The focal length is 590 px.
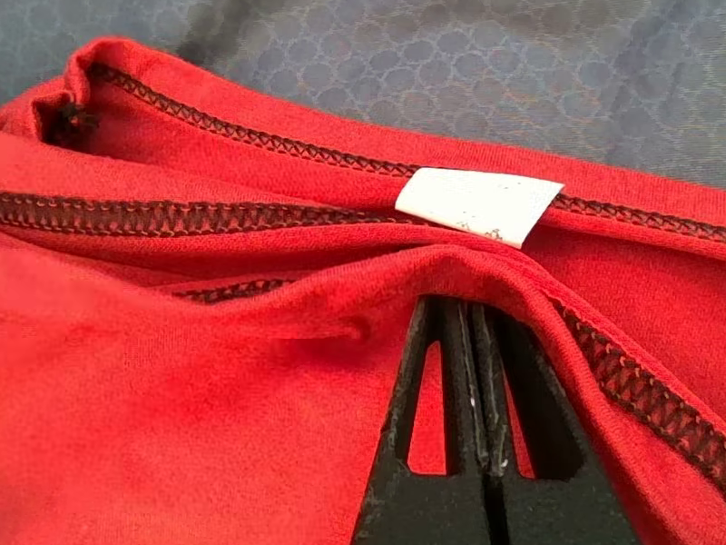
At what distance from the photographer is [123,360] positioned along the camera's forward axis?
0.131 metres

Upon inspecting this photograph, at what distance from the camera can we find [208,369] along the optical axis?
0.422 feet

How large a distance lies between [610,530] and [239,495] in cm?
8.3

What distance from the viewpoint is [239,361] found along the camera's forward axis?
0.420 feet

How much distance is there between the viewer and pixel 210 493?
0.420ft

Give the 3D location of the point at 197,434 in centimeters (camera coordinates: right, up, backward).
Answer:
(-3.6, -3.6, -13.0)

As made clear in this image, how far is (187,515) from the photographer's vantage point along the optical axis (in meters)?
0.129

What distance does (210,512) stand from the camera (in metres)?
0.128

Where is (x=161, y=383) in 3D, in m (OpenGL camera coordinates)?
(-0.043, -0.024, -0.131)

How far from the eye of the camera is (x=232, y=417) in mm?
129

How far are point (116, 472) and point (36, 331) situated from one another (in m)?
0.036

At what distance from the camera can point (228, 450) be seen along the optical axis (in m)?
0.129

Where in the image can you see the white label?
(479, 204)
